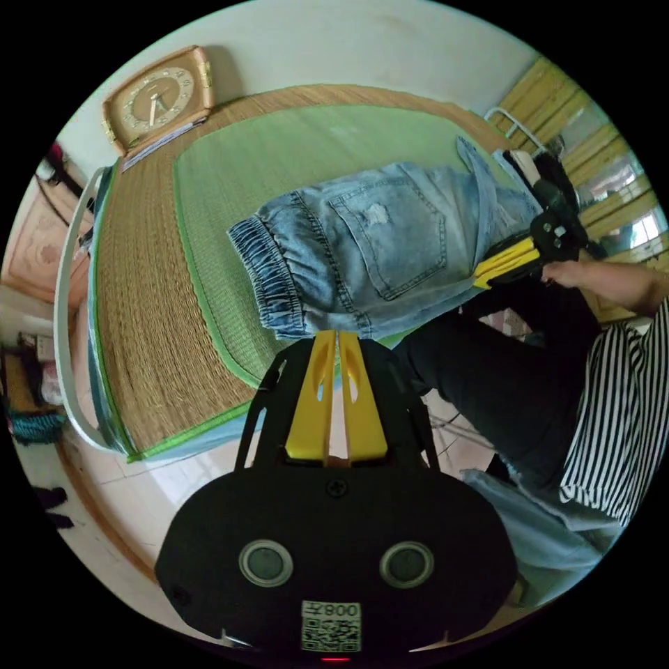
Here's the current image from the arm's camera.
From where this photo was taken, how far away is pixel column 303, row 506? 4.2 cm
In three-dimensional space, how far apart are pixel column 303, row 506 and pixel column 345, row 173? 32.7 cm
Is the gap between the camera and pixel column 366, row 285 smaller than 40 cm? Return a boolean. true
What distance is there between pixel column 334, row 248 and pixel column 335, row 511? 20.4 cm
How far off is pixel column 426, row 262 from pixel column 366, row 285? 8.3 cm
How far from the camera would you say pixel column 426, row 262 is? 20.5 cm
